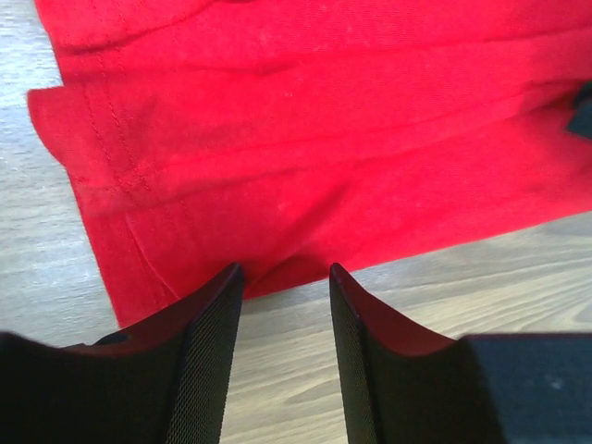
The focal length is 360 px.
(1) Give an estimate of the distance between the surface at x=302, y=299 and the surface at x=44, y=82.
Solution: 126 millimetres
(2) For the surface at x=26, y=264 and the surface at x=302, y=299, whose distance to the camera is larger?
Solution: the surface at x=302, y=299
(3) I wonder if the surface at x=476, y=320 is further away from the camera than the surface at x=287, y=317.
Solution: yes
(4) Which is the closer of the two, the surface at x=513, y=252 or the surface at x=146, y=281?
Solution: the surface at x=146, y=281
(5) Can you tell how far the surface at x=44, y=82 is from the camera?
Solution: 116 millimetres
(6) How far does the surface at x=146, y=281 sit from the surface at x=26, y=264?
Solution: 42 millimetres
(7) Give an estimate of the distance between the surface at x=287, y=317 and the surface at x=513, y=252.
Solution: 128 millimetres
